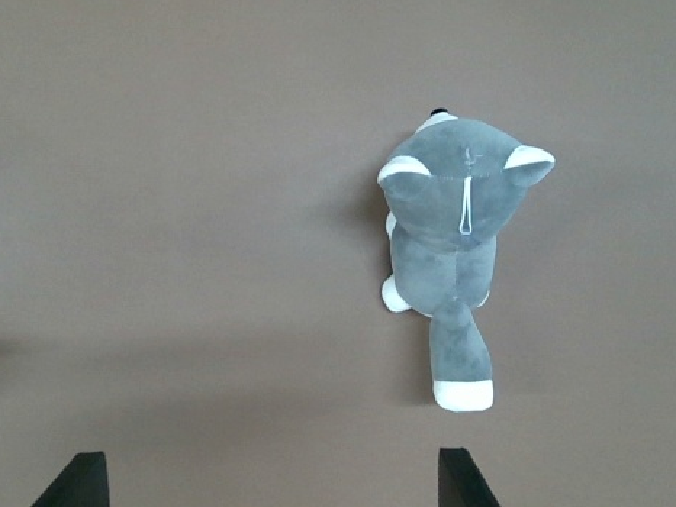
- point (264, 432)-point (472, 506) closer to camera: point (472, 506)
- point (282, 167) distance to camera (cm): 59.8
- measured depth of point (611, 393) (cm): 61.6
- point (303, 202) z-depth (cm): 60.0
